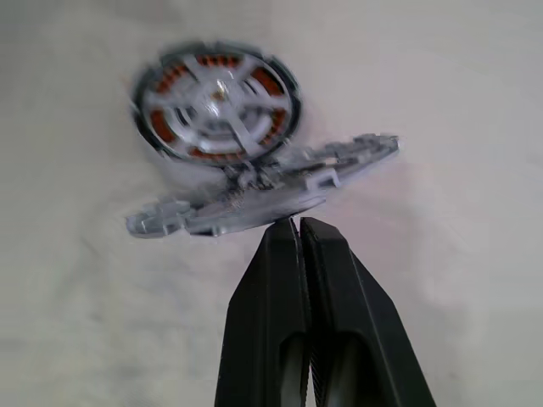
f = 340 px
(1) Need to know how much deeper the spot at column 265, row 51 is than the spot at column 283, row 165. Report lengths in centimetres. Digits only.
Solution: 8.5
(2) Need to know how much deeper the spot at column 156, row 131 is than the spot at column 110, row 291. Report lengths in centimetres. Digits only.
Solution: 2.2
(3) Estimate the real-world distance between the spot at column 265, row 51 and the spot at column 110, row 291. Report lengths in centimetres. Digits only.
Solution: 15.7
(4) Estimate depth: the spot at column 246, row 89. Report lengths in centimetres. Digits only.
Solution: 17.6
